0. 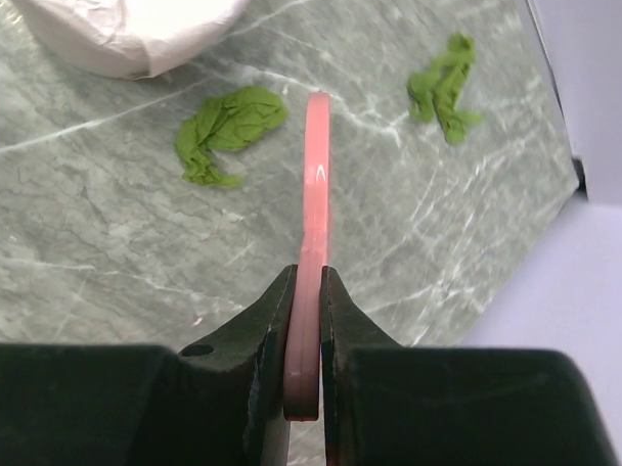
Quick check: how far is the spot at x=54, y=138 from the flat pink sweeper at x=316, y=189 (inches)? 7.2
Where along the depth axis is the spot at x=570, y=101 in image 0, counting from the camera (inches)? 18.1
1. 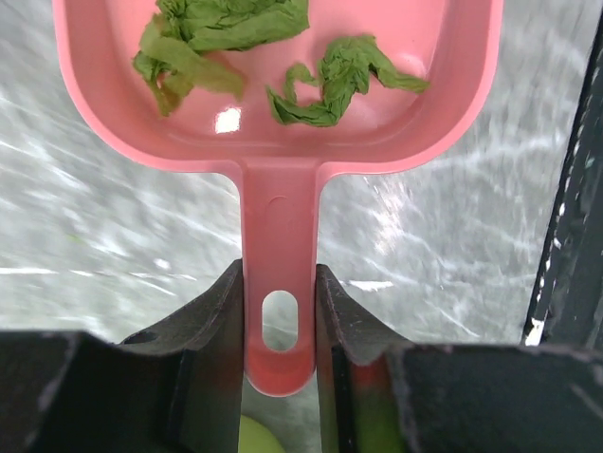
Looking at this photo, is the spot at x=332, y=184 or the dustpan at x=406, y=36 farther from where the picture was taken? spot at x=332, y=184
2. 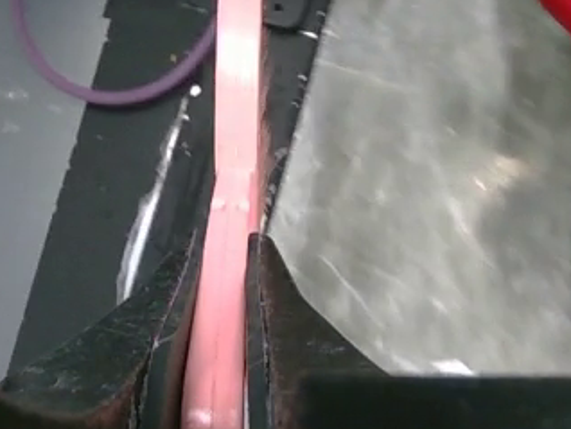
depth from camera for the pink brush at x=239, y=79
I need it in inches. 6.1
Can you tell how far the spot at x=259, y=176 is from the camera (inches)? 6.4
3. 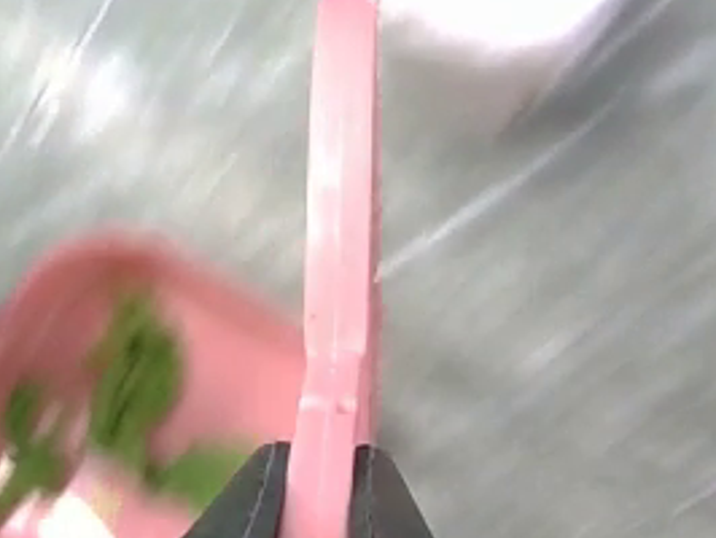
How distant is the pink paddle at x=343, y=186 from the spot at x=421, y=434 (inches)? 12.1
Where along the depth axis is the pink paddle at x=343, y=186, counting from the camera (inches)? 6.4
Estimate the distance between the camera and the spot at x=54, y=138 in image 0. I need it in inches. 9.6
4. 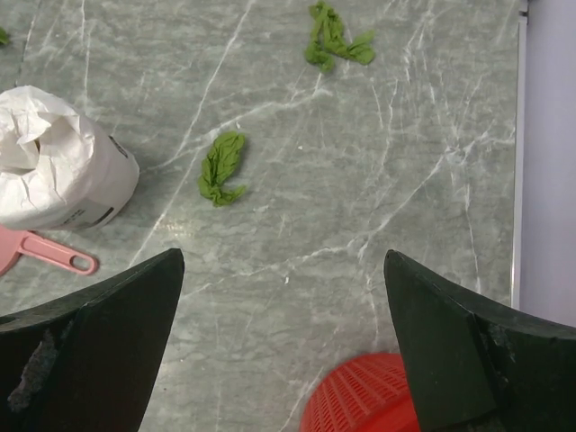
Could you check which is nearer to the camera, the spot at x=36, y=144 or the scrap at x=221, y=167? spot at x=36, y=144
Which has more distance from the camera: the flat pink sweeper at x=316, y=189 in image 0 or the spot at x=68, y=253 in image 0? spot at x=68, y=253 in image 0
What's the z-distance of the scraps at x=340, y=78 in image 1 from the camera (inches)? 5.6
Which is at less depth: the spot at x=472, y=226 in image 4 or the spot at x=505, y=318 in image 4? spot at x=505, y=318 in image 4
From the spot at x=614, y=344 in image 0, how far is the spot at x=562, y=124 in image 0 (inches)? 10.0
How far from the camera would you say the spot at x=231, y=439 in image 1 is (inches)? 3.9
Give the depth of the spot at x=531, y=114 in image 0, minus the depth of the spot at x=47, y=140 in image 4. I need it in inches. 6.1
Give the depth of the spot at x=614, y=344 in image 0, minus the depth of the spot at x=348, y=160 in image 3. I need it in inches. 9.4
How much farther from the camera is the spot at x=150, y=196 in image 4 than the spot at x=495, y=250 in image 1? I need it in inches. 5.8
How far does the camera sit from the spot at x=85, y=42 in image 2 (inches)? 15.9
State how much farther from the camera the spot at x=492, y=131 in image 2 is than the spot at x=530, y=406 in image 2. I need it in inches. 13.9
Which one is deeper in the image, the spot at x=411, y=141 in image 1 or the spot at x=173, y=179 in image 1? spot at x=173, y=179 in image 1
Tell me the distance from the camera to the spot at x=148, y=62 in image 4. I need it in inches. 16.4
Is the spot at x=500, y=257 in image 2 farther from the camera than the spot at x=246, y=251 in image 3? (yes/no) No
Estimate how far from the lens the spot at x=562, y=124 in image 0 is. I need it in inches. 18.4
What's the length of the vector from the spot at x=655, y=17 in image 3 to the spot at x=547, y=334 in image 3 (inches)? 6.1
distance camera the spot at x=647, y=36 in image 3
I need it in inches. 19.1
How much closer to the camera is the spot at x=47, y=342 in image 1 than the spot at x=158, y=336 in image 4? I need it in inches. 3.5
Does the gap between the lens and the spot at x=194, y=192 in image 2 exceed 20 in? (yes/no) No
